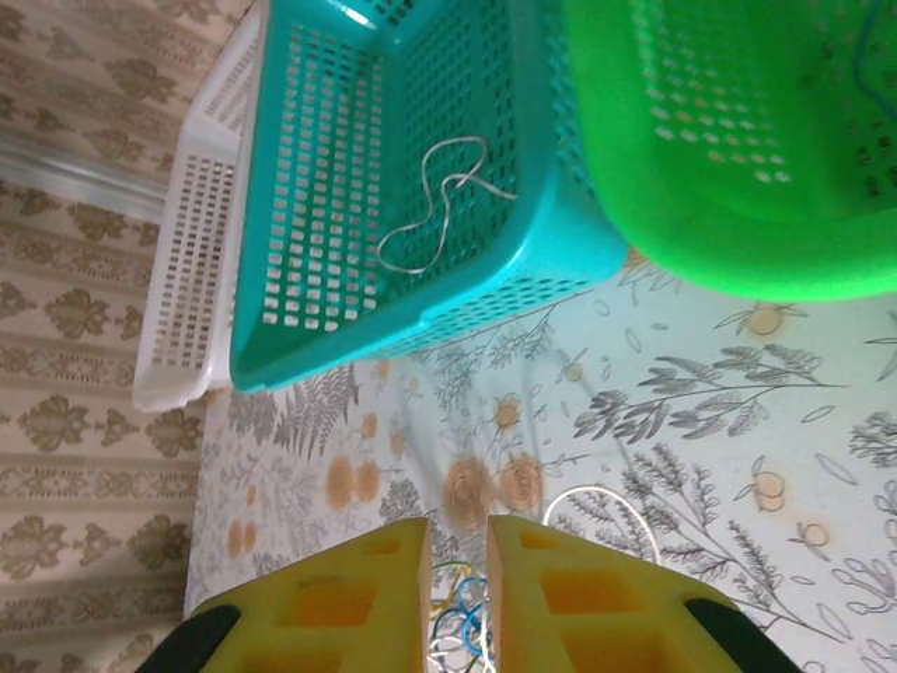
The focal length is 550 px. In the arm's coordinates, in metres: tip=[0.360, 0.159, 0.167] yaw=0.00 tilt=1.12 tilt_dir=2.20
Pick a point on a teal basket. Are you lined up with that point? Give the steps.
Teal basket: at (372, 80)
Spot straight below the gripper: (801, 539)
Gap right in the picture: about -0.225 m
Gap up in the picture: about 0.362 m
Picture right, in the arm's axes = (cos(yaw), sin(yaw)) = (cos(0.00), sin(0.00)) = (1.000, 0.000)
Picture up, in the arm's axes = (-sin(yaw), cos(yaw)) = (0.000, 1.000)
Move = gap right * picture right + gap up * picture up = -0.225 * (1.000, 0.000) + 0.362 * (0.000, 1.000) = (-0.225, 0.362) m
New position = tip + move = (0.360, 0.159) + (-0.225, 0.362) = (0.135, 0.521) m
Distance to move = sqrt((-0.225)^2 + 0.362^2) = 0.426 m
Lined up (within 0.02 m)? 0.426 >= 0.02, so no
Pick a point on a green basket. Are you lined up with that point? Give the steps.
Green basket: at (739, 125)
Spot straight below the gripper: (801, 539)
Gap right in the picture: about 0.027 m (measured in the arm's xy plane; from this camera angle, the point appears left of the landing spot)
Gap up in the picture: about 0.133 m
Picture right, in the arm's axes = (cos(yaw), sin(yaw)) = (cos(0.00), sin(0.00)) = (1.000, 0.000)
Picture up, in the arm's axes = (-sin(yaw), cos(yaw)) = (0.000, 1.000)
Move = gap right * picture right + gap up * picture up = 0.027 * (1.000, 0.000) + 0.133 * (0.000, 1.000) = (0.027, 0.133) m
New position = tip + move = (0.360, 0.159) + (0.027, 0.133) = (0.387, 0.292) m
Distance to move = sqrt(0.027^2 + 0.133^2) = 0.136 m
Lined up (within 0.02 m)? 0.136 >= 0.02, so no
